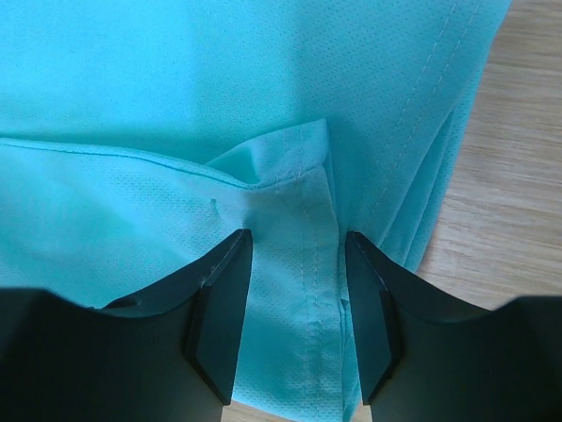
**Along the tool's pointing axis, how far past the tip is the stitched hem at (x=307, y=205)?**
About 0.8 centimeters.

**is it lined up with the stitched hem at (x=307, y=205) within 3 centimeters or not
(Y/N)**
Y.

